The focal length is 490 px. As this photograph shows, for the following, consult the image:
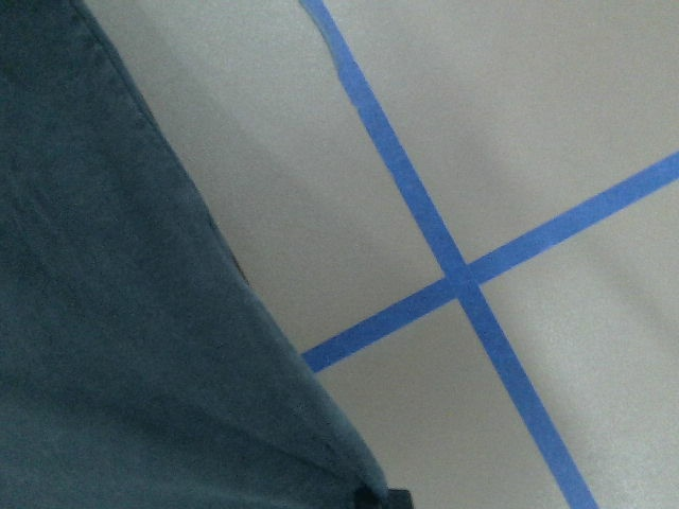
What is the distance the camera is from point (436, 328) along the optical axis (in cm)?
20.5

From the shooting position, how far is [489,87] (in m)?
0.209

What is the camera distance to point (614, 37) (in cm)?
20.7

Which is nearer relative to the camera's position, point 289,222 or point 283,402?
point 283,402

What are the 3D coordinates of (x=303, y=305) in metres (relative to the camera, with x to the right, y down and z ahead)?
(-0.016, 0.022, 0.208)

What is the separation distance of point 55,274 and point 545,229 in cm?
20.4

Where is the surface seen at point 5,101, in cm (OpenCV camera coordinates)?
(-14.2, -6.4, 20.6)

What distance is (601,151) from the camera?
0.205 metres

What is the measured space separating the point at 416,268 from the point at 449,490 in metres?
0.092

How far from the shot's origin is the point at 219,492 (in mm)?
183

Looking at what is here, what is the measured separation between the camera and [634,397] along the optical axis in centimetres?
20.0

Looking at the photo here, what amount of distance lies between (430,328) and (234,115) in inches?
4.89

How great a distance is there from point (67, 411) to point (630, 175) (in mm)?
248

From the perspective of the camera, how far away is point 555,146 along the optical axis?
0.206m

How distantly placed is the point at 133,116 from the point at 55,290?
8.0cm

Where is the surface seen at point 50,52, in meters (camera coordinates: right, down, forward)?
(-0.124, -0.086, 0.208)

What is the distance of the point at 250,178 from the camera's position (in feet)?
0.695

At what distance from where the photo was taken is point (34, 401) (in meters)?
0.193

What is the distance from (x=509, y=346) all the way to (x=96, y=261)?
174 millimetres
